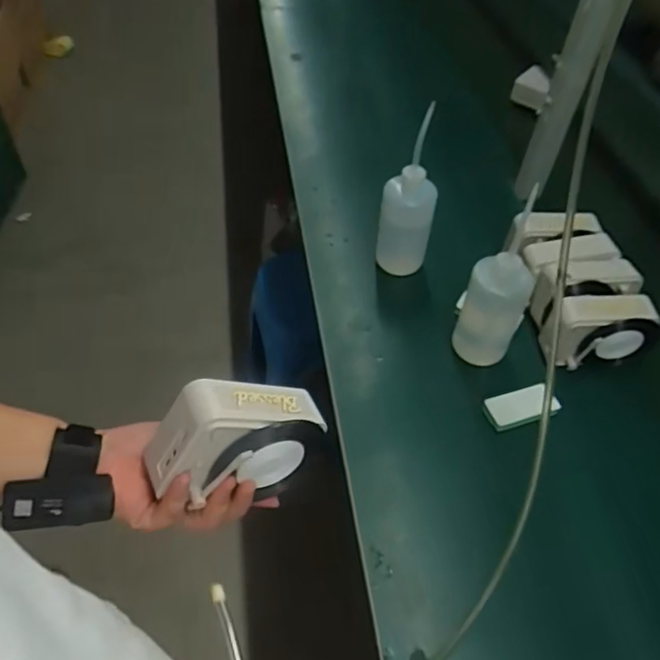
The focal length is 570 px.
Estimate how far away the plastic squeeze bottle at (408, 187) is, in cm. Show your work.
Endpoints: (433, 100), (404, 276)
Actual size ≈ 25.8 cm
Size in pixels = √((433 - 404)² + (276 - 100)²) = 178 px
Distance = focal length × actual size / size in pixels = 570 × 25.8 / 178 = 82.6 cm
